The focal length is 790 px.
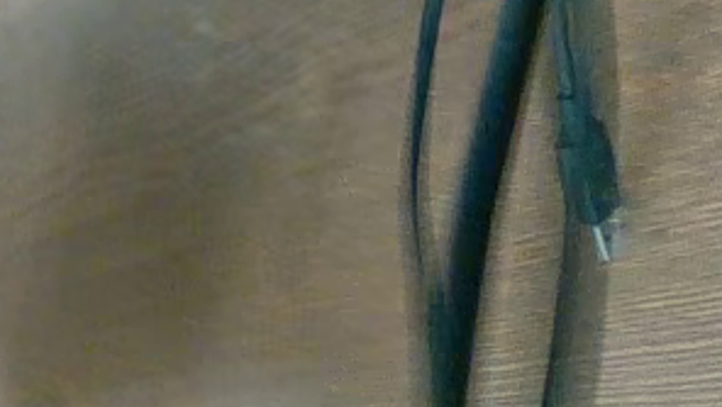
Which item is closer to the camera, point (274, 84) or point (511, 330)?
point (511, 330)

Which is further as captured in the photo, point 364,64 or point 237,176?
point 237,176

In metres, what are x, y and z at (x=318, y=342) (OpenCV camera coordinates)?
(-0.015, 0.052, 0.307)

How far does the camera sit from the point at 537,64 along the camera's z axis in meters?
0.230

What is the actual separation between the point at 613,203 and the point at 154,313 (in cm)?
22.7

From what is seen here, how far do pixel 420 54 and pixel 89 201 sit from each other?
0.204m

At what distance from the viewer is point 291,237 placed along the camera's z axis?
30.8 cm

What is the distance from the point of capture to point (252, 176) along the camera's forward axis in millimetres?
318

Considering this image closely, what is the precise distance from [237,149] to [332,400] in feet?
0.341

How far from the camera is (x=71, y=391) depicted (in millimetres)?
425

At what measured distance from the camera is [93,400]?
414 millimetres

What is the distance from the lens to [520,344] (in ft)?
0.816

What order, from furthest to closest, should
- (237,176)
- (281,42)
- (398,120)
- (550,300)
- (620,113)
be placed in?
1. (237,176)
2. (281,42)
3. (398,120)
4. (550,300)
5. (620,113)

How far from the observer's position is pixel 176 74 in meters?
0.339

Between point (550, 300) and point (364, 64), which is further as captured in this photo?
point (364, 64)

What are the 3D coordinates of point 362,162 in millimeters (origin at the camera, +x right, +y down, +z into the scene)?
(1, -15, 280)

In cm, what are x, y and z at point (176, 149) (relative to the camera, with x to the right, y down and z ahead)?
(-7.6, -2.3, 34.5)

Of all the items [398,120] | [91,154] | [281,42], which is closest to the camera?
[398,120]

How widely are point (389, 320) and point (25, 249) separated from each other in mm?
238

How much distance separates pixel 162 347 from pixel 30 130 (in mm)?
134

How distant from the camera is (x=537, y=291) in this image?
242mm

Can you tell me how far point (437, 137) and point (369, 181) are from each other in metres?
0.033

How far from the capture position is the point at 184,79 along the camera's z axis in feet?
1.101
